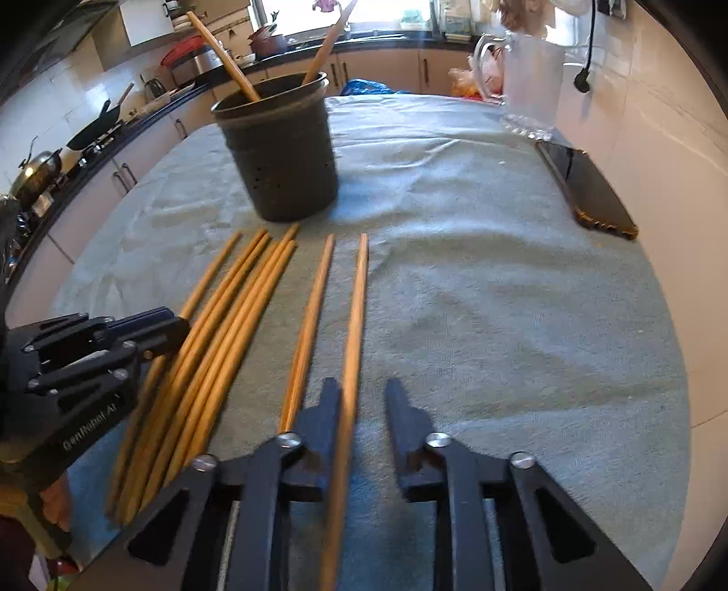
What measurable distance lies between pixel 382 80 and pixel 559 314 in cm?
134.7

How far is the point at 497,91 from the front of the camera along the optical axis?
289 mm

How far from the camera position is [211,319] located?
0.513ft

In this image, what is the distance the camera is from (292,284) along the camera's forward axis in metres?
0.17

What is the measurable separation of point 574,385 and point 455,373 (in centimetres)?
7.0

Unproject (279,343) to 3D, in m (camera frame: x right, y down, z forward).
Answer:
(-0.043, 0.016, 0.147)

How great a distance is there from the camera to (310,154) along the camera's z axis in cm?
16.3

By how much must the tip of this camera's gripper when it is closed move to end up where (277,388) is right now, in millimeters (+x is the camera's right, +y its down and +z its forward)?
(-42, 2, 5)

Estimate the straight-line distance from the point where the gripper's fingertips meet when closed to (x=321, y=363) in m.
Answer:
0.03

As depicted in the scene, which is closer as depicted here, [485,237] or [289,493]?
[289,493]

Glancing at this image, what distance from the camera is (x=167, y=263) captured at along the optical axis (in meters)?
0.20

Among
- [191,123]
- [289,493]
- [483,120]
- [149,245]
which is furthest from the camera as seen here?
[191,123]

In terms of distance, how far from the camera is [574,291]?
14.1cm

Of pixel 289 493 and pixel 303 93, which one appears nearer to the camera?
pixel 289 493

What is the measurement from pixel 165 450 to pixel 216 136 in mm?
489

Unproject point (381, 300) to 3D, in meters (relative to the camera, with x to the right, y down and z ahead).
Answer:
(0.013, -0.007, 0.154)

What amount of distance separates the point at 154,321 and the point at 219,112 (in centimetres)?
13.6

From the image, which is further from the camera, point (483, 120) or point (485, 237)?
point (483, 120)

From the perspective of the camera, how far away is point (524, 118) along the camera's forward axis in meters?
0.25

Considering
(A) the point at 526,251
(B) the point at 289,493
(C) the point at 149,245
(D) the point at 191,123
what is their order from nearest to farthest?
(B) the point at 289,493 < (A) the point at 526,251 < (C) the point at 149,245 < (D) the point at 191,123

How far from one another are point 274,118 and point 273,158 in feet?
0.10

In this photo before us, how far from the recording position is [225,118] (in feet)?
0.41

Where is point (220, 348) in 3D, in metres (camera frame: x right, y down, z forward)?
(-0.078, 0.020, 0.144)

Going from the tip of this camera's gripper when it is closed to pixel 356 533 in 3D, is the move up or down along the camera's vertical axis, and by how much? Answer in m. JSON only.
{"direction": "down", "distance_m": 0.058}

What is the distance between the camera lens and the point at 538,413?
0.11m

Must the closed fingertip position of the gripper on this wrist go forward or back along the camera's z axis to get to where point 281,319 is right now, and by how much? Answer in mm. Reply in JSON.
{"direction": "forward", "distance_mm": 26}
